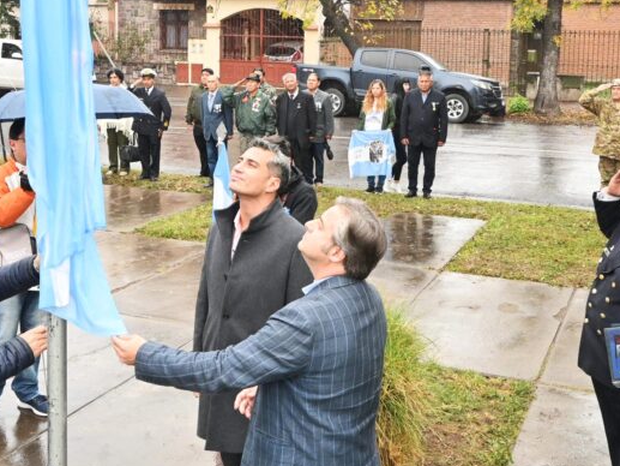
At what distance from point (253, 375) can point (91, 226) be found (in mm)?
650

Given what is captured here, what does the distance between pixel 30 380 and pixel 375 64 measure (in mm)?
18510

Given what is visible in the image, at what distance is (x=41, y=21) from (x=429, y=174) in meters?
9.94

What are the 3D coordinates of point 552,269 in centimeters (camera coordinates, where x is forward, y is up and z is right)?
(859, -34, 224)

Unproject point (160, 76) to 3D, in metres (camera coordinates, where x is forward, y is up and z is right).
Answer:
(36.15, 6.19, -5.93)

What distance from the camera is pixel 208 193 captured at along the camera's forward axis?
1250 centimetres

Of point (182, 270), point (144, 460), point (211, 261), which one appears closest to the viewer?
point (211, 261)

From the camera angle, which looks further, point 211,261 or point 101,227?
point 211,261

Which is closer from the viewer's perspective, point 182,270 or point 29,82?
point 29,82

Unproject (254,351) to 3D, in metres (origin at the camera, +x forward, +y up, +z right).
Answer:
(2.71, -0.34, -0.16)

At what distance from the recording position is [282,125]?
1248 cm

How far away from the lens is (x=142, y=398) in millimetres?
5591

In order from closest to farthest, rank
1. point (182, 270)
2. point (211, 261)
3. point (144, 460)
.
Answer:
point (211, 261) → point (144, 460) → point (182, 270)

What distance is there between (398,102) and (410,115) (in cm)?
213

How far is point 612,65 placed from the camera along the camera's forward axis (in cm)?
3081

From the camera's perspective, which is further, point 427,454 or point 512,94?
point 512,94

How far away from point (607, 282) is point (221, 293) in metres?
1.65

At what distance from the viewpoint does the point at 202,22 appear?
3567 cm

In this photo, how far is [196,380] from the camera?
270cm

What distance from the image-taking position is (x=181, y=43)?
119ft

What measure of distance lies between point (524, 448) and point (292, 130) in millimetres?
7963

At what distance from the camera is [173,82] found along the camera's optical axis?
36.0 m

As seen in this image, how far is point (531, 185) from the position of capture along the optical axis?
44.6 feet
